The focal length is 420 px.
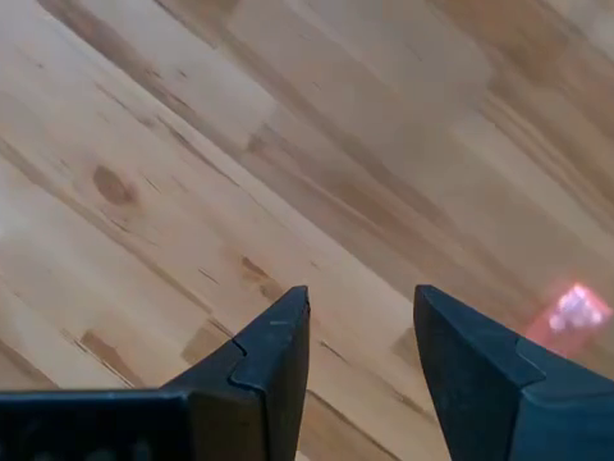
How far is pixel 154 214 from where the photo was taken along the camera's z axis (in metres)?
0.268

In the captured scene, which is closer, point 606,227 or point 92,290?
point 606,227

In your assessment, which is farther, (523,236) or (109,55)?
(109,55)

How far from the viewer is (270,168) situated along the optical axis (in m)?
0.246

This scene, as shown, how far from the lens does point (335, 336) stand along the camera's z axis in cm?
25.8

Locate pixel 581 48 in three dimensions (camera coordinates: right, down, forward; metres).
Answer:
(0.138, -0.092, 0.199)

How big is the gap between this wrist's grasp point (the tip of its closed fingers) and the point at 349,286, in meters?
0.142

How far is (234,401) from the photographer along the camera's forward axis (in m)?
0.047

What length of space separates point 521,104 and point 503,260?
85mm

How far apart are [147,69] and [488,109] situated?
0.196m

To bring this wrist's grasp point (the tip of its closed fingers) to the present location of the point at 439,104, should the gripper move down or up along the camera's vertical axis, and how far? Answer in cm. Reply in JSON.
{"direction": "up", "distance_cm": 8.6}

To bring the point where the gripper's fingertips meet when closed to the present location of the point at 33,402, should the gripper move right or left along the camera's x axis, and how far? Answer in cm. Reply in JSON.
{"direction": "left", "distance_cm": 4.0}

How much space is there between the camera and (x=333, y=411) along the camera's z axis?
0.882ft

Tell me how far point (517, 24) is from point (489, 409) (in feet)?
0.675

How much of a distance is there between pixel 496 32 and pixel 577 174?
8.5 cm

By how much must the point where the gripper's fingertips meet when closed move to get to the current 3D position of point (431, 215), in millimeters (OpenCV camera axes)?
(54, -27, 123)

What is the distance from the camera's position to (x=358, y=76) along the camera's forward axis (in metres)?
0.225

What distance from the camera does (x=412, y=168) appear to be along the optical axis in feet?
0.749

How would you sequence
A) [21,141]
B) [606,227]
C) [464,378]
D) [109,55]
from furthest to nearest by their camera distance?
1. [21,141]
2. [109,55]
3. [606,227]
4. [464,378]

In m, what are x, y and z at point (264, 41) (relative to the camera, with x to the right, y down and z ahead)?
(-0.024, -0.105, 0.232)

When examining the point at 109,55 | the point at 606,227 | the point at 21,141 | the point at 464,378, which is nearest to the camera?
the point at 464,378

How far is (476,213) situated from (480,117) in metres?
0.052

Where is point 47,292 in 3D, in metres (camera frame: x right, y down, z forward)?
(-0.181, 0.043, 0.298)

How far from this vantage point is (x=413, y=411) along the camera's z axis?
0.257 meters

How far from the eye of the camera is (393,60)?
21.9 centimetres

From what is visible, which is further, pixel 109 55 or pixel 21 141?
pixel 21 141

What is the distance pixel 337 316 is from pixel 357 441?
87mm
